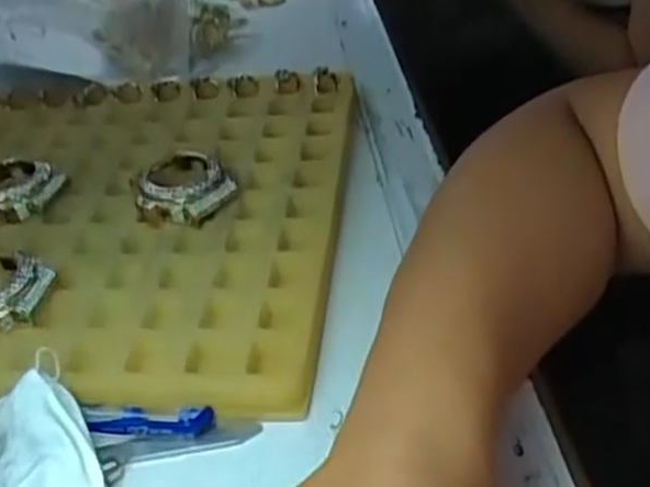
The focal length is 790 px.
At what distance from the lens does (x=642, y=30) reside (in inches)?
27.37

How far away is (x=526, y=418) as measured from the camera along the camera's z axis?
288mm

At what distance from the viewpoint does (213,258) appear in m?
0.354

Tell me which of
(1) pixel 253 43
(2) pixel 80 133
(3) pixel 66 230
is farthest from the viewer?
(1) pixel 253 43

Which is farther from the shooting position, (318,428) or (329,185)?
(329,185)

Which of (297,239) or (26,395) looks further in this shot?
(297,239)

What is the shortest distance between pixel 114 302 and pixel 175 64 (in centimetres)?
25.4

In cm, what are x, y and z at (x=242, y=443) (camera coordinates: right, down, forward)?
(-3.1, 7.6, 29.6)

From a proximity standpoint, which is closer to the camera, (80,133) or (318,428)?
(318,428)

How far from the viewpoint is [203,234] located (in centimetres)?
37.5

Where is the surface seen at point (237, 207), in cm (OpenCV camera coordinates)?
(-4.3, -1.7, 38.3)

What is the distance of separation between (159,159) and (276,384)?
184 mm

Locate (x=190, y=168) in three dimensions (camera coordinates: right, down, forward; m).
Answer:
(-0.071, -0.039, 0.410)

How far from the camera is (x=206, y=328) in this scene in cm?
32.4

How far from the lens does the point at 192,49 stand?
53.7 centimetres

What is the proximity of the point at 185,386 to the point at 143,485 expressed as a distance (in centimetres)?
3.9

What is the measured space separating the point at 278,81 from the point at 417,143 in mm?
93

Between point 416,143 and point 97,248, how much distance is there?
7.19 inches

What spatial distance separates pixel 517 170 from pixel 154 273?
164mm

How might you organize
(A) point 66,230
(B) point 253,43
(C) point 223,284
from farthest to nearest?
(B) point 253,43
(A) point 66,230
(C) point 223,284

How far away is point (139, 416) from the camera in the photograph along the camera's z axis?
0.298 metres

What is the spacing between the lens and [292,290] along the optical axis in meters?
0.338

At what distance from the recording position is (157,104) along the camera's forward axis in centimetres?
47.8
